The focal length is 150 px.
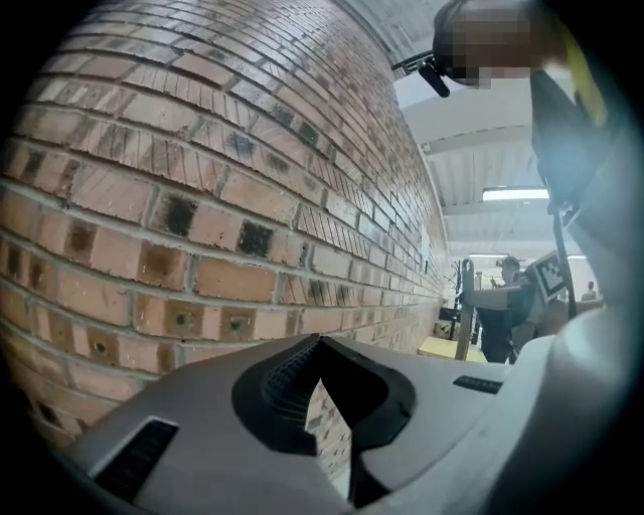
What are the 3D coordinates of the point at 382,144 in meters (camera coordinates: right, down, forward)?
(0.243, -0.456, 0.506)

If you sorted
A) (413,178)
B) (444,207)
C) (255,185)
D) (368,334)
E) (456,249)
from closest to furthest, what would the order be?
(255,185)
(368,334)
(413,178)
(444,207)
(456,249)

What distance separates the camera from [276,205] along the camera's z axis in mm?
225

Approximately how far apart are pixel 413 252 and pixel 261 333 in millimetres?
793

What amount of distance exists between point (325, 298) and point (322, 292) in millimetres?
16

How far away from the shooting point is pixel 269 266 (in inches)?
8.66

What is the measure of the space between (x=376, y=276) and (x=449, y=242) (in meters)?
4.01

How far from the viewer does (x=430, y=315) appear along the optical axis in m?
1.38

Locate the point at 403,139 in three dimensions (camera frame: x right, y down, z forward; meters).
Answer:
(0.497, -0.731, 0.734)

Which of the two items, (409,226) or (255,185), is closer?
(255,185)

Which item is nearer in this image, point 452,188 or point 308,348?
point 308,348

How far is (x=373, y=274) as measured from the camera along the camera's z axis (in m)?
0.44

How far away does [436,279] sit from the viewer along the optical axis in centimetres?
152.1

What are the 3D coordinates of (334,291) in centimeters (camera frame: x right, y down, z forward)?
(2.6, 7.3, 32.0)

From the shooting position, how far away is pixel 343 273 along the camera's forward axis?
339 millimetres

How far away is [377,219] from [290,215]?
1.011 ft

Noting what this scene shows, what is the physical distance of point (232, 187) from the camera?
0.18 m

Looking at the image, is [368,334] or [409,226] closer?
[368,334]

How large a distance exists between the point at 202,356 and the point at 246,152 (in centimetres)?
29.5

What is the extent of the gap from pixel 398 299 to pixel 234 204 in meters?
0.66

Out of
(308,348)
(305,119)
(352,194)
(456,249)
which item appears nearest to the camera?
(308,348)

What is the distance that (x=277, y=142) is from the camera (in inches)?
8.57

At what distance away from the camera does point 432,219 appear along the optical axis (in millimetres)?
1266
